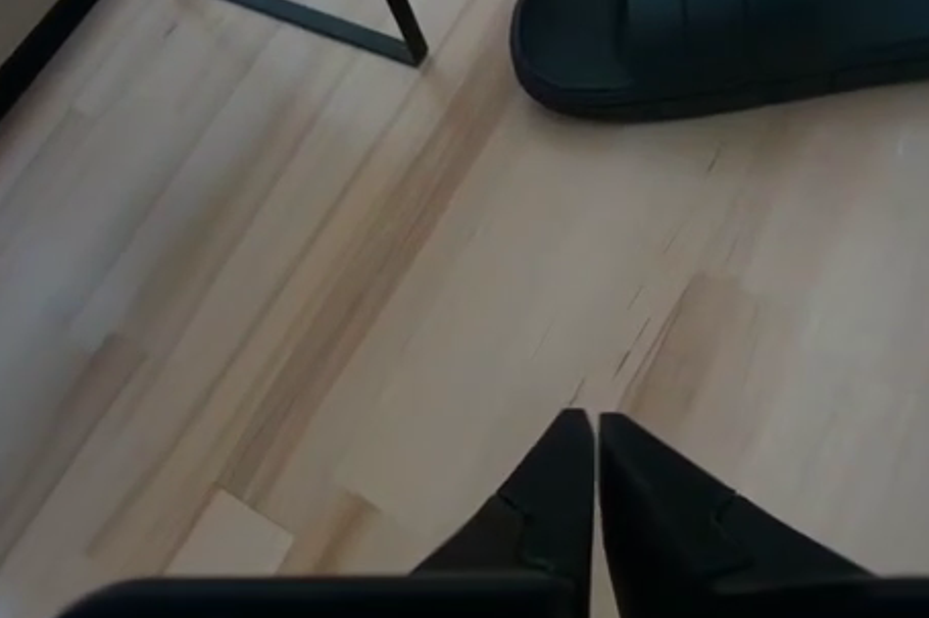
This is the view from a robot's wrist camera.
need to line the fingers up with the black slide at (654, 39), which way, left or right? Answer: right
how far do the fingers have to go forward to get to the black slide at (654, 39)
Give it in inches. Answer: 7.3 in
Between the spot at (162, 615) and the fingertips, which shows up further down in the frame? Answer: the spot at (162, 615)
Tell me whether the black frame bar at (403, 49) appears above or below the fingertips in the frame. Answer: above
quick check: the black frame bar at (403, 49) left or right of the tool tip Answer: left
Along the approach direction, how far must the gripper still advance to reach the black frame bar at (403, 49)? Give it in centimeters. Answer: 26.5 cm
